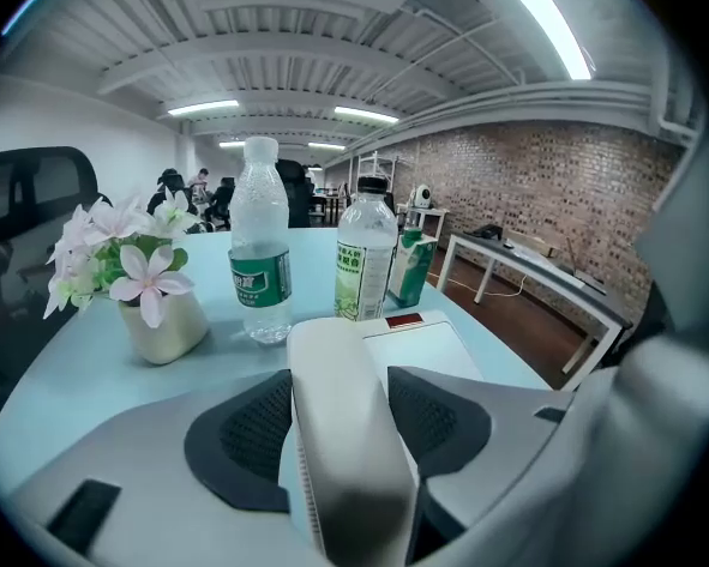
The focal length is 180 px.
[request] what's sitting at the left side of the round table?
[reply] a small pot of pink and white flowers
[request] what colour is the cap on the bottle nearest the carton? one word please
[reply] black
[request] Camera-wise, pixel (194,252) or pixel (490,320), which is closer?
[reply] pixel (194,252)
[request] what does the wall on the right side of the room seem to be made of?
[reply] it looks like it's made of brick.
